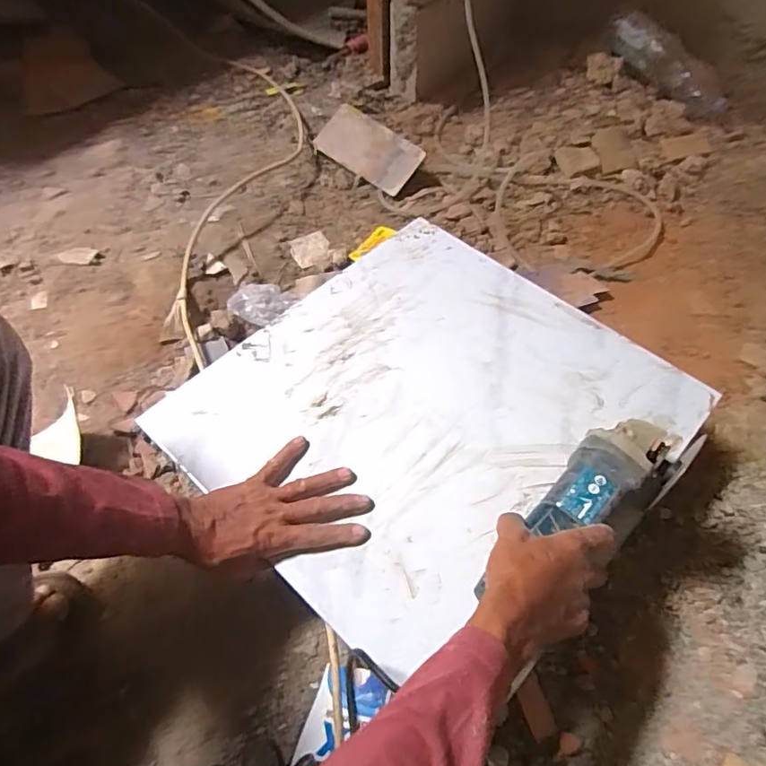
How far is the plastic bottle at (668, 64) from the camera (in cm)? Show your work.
Edge pixels: (609, 25), (727, 105)
True size ≈ 32.1 cm
Size in the image = √((727 − 609)² + (105 − 25)²) = 143 px
Focal length ≈ 550 px
Distance = focal length × true size / size in the image = 550 × 32.1 / 143 = 123.5 cm
